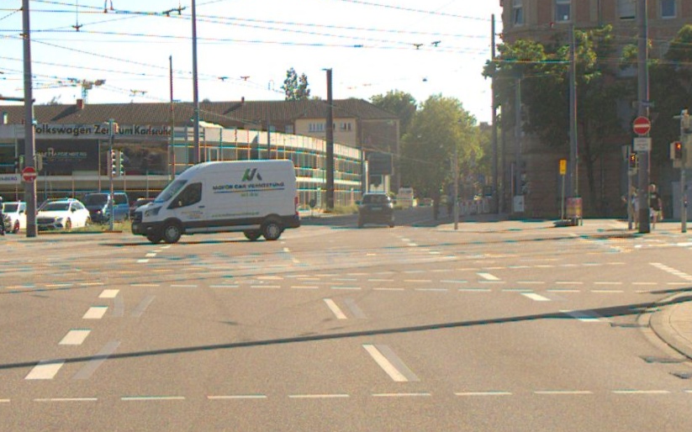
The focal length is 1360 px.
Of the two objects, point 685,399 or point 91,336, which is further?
point 91,336

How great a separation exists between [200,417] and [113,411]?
73cm

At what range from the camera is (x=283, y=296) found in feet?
70.0

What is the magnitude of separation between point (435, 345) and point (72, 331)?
14.2 feet

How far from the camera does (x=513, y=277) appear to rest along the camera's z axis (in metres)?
25.4

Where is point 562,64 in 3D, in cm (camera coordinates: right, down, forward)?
(1245, -836, 8001)

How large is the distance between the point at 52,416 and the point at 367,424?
7.65ft

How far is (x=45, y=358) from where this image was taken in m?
13.4

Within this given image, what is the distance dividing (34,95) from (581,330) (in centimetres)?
4079

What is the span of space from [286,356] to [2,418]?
4.43 metres

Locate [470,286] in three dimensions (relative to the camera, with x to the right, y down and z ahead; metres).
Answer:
(2.13, 1.15, 23.70)

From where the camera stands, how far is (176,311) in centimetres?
1865

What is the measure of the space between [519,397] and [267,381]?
7.30 ft

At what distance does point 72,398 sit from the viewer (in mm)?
10789

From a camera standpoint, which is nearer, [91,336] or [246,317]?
[91,336]

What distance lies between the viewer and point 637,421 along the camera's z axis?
33.2ft

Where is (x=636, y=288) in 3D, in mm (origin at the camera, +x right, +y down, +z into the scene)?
(4854, 1158, 23303)

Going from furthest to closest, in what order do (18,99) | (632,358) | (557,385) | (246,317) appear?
(18,99) > (246,317) > (632,358) > (557,385)

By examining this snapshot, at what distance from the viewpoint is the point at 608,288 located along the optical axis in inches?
916

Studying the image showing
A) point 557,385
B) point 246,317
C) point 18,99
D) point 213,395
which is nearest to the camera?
point 213,395

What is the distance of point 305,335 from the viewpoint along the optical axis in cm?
1591

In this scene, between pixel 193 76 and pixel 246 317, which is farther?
pixel 193 76

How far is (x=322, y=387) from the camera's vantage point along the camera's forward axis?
11653 mm
